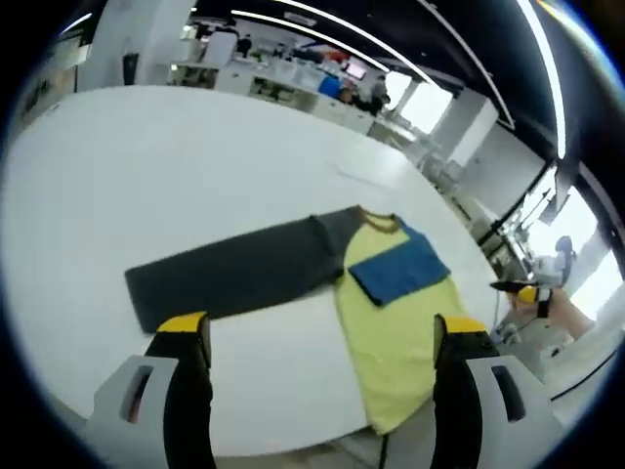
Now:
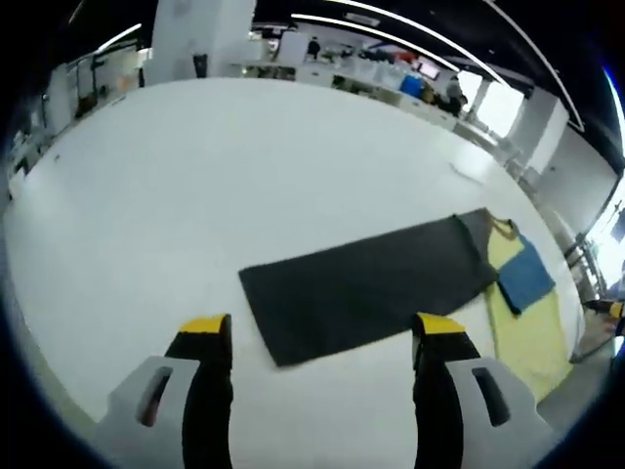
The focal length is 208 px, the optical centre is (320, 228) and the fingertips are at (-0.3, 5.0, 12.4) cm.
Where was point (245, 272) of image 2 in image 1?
[130, 271]
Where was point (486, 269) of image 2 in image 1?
[335, 263]
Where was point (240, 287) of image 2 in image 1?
[125, 285]
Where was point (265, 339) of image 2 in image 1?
[142, 326]
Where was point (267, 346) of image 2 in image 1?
[143, 331]
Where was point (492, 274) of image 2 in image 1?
[339, 268]
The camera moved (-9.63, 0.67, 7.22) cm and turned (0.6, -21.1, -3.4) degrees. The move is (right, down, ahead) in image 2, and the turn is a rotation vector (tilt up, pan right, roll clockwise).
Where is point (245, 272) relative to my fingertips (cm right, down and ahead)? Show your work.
Match in image 1: (130, 271)
Lens distortion: too large to triangulate
Estimated depth ≈ 16.7 cm
Right of the camera ≈ -6.4 cm
Down from the camera ≈ 3.7 cm
From the fingertips = (right, down, depth) - fingertips = (-6.4, 3.7, 16.7) - (-0.3, 5.0, 12.4) = (-6.1, -1.3, 4.3) cm
Is that point where the fingertips would close? no
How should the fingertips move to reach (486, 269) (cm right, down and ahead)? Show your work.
Match in image 1: (335, 263)
Lens distortion: too large to triangulate
Estimated depth ≈ 21.1 cm
Right of the camera ≈ 22.5 cm
Down from the camera ≈ 5.5 cm
From the fingertips = (right, down, depth) - fingertips = (22.5, 5.5, 21.1) - (-0.3, 5.0, 12.4) = (22.8, 0.5, 8.7) cm
Is that point where the fingertips would close? no
